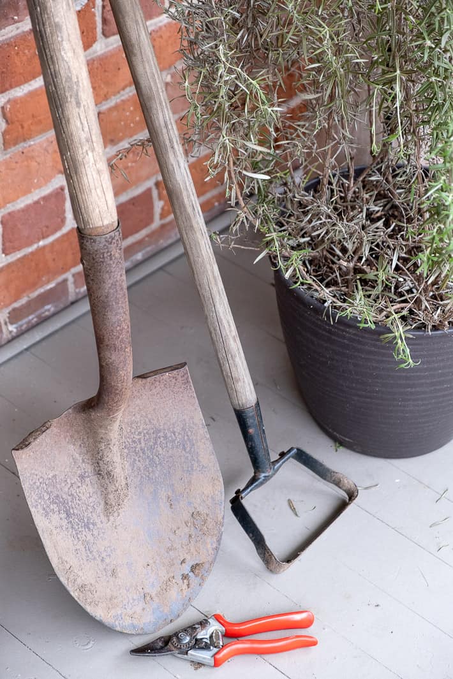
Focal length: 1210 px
### between the shear metal blade located at (154, 648) and pixel (68, 379) which is further from camera
pixel (68, 379)

### The red shear handle located at (261, 647) — depth? No need to be exact.
1.3m

### Which one's further back, pixel (397, 271) or pixel (177, 306)?
pixel (177, 306)

